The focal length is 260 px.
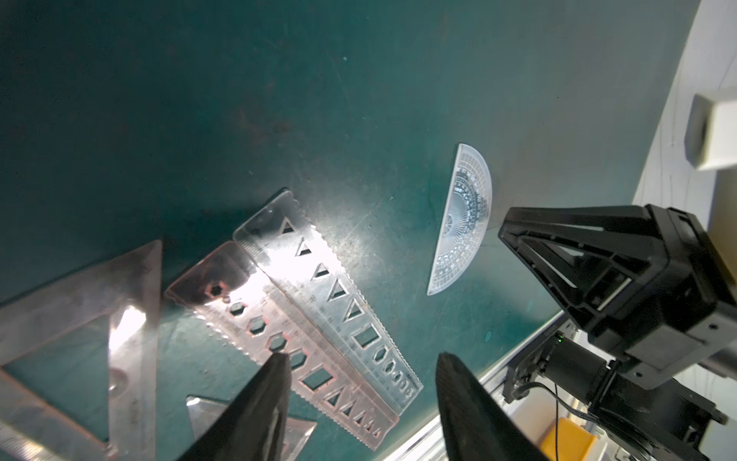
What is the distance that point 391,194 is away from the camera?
150 millimetres

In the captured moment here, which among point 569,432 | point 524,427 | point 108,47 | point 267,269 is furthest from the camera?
point 569,432

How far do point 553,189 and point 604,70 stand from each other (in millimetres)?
118

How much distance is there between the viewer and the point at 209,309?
0.111m

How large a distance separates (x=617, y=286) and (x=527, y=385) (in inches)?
11.54

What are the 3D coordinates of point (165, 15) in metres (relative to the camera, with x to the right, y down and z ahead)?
(-0.062, -0.061, 0.080)

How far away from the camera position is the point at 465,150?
17.5cm

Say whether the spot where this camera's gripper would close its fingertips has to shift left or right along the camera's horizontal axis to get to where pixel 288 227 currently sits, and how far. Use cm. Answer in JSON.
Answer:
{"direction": "left", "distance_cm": 3.6}

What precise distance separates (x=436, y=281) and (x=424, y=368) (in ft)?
0.268

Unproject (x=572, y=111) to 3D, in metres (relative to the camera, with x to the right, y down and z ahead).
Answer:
(0.195, -0.098, 0.242)

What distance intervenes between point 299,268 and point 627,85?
16.20 inches

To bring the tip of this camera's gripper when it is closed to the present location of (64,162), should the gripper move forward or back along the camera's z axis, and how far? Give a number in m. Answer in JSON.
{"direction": "back", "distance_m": 0.018}

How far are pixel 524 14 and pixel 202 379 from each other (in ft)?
0.891

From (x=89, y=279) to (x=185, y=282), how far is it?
2.7 cm

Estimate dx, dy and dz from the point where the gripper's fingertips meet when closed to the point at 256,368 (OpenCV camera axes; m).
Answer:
(-0.056, 0.019, 0.037)

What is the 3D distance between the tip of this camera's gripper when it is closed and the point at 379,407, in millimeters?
136

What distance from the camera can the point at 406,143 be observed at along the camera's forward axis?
146 millimetres

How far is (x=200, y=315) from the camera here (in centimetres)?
11.0

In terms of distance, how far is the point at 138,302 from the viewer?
3.82 inches

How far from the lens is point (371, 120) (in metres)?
0.130

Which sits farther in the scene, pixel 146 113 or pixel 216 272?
pixel 216 272

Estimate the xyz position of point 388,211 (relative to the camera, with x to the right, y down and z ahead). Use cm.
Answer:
(1.4, -0.7, 15.2)

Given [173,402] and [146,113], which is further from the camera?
[173,402]

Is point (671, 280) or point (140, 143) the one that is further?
point (671, 280)

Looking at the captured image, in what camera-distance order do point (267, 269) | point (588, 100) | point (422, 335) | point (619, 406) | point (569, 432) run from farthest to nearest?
point (569, 432), point (619, 406), point (588, 100), point (422, 335), point (267, 269)

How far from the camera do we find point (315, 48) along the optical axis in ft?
0.350

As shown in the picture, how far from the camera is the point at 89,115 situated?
78mm
